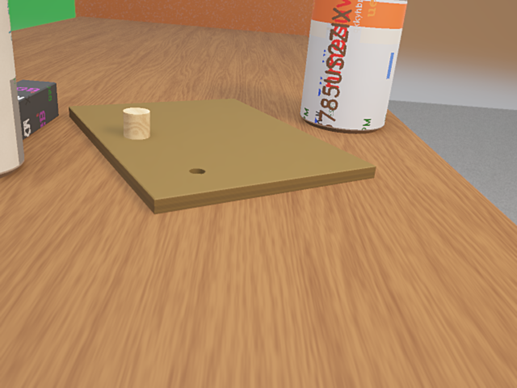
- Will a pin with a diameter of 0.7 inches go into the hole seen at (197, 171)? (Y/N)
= N
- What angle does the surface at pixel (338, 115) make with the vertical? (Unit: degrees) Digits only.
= 0
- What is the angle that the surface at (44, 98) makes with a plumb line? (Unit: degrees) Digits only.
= 0
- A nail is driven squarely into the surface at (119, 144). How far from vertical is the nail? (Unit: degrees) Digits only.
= 0
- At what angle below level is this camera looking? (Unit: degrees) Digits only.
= 23
